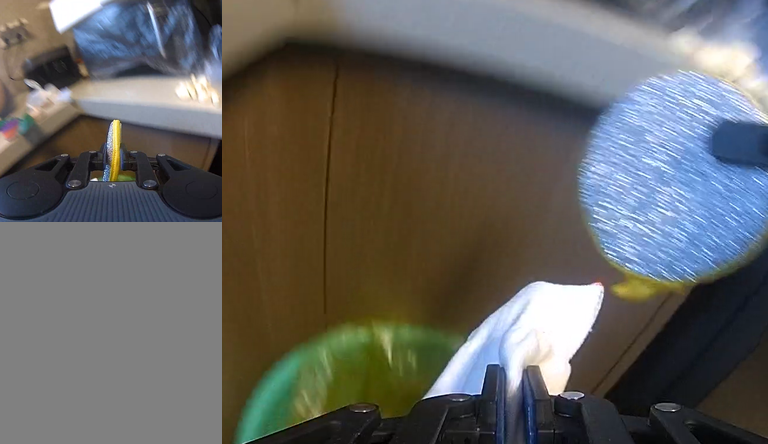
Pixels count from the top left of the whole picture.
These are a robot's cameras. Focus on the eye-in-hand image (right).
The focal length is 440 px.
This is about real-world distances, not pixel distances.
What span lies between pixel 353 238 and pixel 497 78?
0.663 ft

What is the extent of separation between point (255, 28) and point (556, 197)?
0.855 feet

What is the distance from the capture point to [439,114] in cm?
31.7

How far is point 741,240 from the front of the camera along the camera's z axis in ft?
0.672

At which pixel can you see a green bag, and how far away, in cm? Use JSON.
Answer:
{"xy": [342, 370], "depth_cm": 41.1}

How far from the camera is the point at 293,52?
27.7 cm

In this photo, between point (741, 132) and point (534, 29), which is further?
point (534, 29)

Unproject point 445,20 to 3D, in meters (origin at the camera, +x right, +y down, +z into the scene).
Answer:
(-0.032, -0.131, 0.261)

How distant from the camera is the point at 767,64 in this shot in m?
0.383

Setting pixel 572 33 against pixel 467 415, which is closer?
pixel 467 415

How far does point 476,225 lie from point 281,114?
0.191 meters

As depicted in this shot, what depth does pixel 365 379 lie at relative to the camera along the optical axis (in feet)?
1.379

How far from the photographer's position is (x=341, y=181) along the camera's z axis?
0.353 m

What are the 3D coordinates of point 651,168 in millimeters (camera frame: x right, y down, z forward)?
(80, -29, 217)

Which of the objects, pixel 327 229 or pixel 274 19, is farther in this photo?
pixel 327 229

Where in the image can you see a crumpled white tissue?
[541, 317]

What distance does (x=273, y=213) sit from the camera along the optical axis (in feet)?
1.141

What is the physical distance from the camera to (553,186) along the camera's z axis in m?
0.354

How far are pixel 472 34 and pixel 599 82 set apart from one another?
9.2 centimetres
